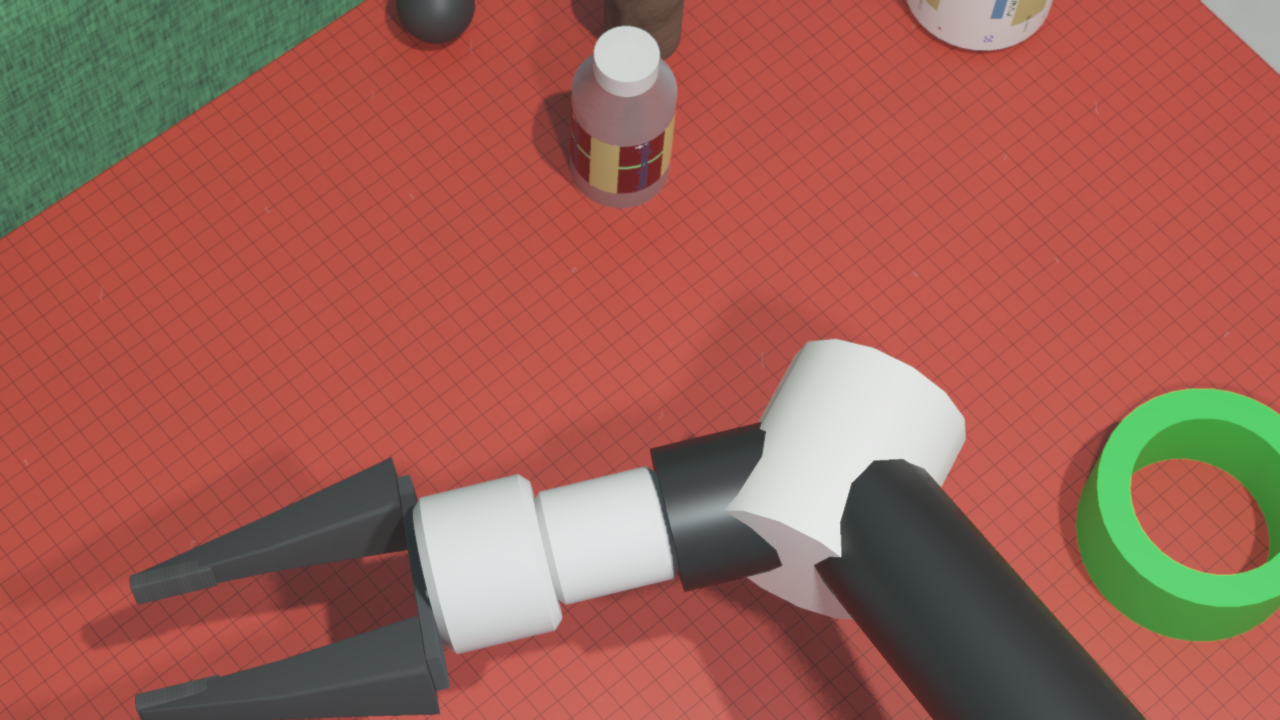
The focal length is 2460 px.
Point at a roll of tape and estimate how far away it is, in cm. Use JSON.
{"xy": [1129, 552], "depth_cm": 108.9}
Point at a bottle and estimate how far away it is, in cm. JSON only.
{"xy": [622, 120], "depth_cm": 113.9}
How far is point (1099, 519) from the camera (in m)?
1.101
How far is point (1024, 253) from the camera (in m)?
1.206
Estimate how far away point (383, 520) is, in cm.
100.1
